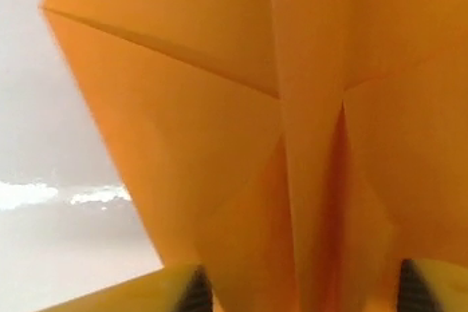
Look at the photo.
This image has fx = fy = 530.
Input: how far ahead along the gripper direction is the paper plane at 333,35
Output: 4.6 centimetres from the fingertips.
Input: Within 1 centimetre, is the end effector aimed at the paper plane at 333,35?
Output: No
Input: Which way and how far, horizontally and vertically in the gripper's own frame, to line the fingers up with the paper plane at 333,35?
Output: Go 0.7 centimetres to the right and 3.0 centimetres up.
